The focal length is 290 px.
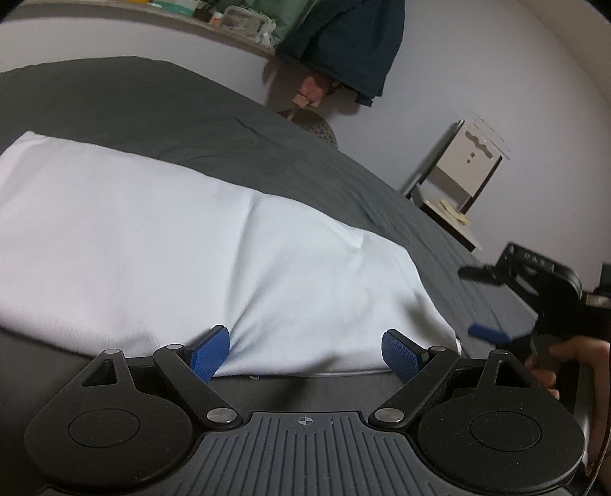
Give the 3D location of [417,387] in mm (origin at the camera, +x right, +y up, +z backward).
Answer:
(34, -38, -72)

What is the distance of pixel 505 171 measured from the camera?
4.540ft

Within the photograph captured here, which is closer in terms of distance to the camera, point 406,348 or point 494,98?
point 406,348

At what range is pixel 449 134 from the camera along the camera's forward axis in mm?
1421

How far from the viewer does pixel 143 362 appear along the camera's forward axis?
0.082m

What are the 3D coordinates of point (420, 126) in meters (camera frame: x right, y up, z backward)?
(0.701, 0.808, -1.459)

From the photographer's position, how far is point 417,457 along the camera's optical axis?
0.046 m

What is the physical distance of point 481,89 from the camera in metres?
1.222

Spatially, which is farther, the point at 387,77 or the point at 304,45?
the point at 387,77

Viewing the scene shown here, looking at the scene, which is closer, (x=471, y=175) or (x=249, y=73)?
(x=249, y=73)

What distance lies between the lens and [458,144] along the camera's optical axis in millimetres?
1386

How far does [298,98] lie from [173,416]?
150.5 centimetres

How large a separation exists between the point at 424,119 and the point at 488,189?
59.8 centimetres

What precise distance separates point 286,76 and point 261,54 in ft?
0.974

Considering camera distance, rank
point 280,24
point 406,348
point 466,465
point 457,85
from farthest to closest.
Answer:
point 457,85, point 280,24, point 406,348, point 466,465

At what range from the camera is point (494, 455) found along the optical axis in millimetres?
40

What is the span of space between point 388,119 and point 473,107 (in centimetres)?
56.7

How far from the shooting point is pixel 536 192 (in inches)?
53.05

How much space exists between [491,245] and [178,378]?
1.988 meters

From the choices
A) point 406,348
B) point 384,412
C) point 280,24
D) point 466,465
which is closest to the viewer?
point 466,465

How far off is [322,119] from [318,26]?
0.643 m

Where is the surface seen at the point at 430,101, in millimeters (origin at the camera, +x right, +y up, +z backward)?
(758, 956, -1366)

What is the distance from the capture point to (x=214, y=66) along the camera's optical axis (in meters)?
0.904
